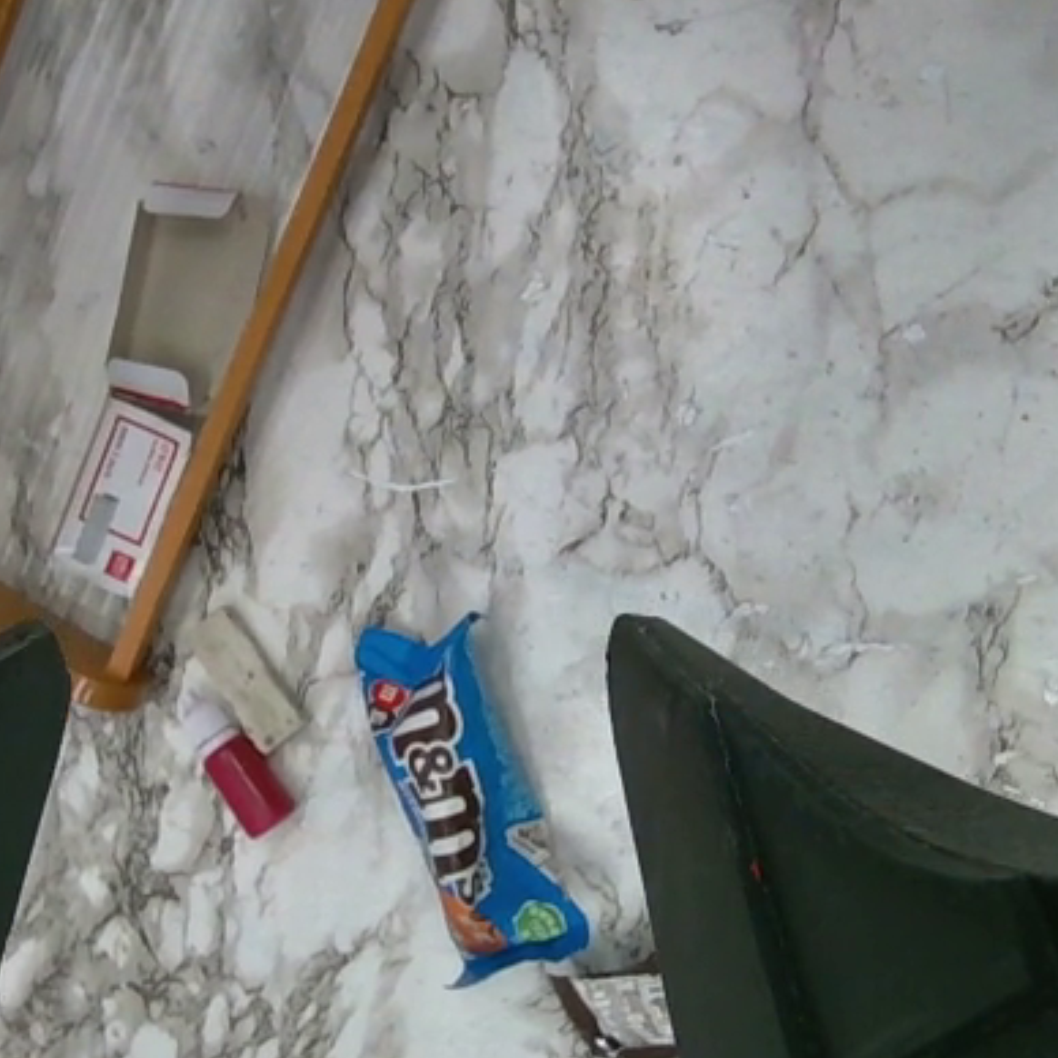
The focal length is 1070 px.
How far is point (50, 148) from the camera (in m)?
0.439
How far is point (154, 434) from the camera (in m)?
0.395
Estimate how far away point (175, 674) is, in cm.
41.5
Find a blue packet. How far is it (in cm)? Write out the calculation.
Pixel: (445, 751)
Endpoints: (415, 642), (525, 959)
Apparent span = sqrt((525 - 415)^2 + (959 - 642)^2) = 336 px
Actual span: about 10.9 cm
Distance from the camera = focal length * actual span / apparent span = 1070 * 10.9 / 336 = 34.7 cm
